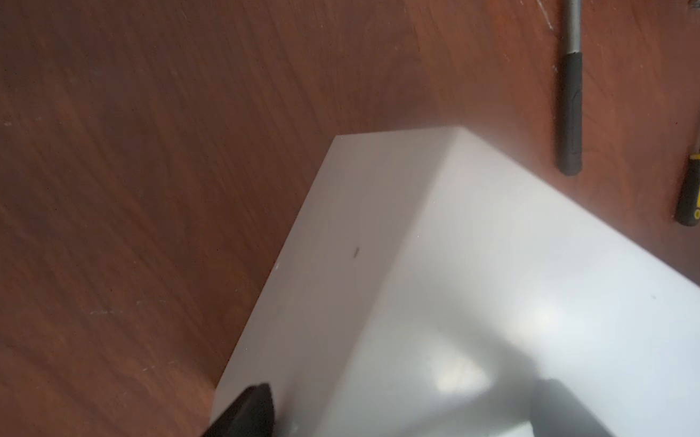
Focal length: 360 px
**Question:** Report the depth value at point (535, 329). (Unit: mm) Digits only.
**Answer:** 95

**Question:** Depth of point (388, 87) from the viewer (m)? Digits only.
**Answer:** 0.214

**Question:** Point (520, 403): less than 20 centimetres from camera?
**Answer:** yes

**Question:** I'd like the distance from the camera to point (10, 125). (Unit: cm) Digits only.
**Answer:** 18.4

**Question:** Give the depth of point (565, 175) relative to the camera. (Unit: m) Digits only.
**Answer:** 0.256

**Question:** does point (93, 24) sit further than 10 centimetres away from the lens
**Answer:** yes

